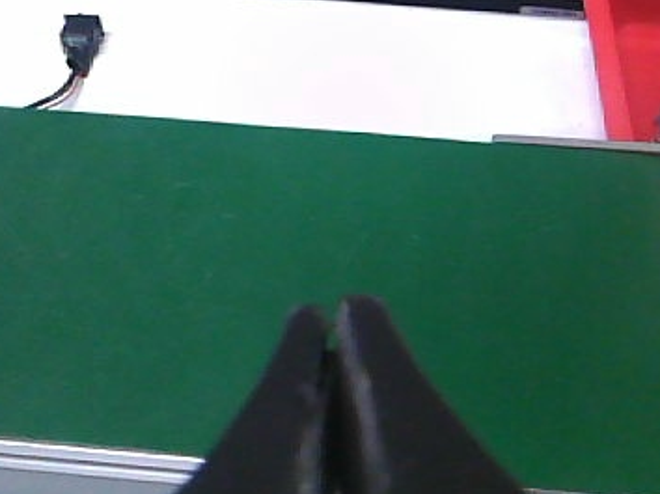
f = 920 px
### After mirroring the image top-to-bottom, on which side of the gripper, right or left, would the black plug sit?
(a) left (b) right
(a) left

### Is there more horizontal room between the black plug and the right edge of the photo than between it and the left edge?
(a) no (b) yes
(b) yes

